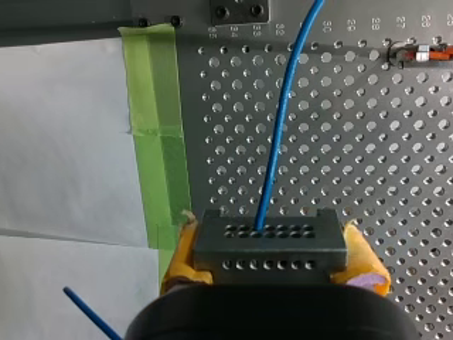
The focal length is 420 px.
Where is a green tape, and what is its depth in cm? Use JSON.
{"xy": [149, 43], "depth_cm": 38.6}
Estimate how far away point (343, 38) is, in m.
0.36
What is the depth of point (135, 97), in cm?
40.2
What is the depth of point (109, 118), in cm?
41.2
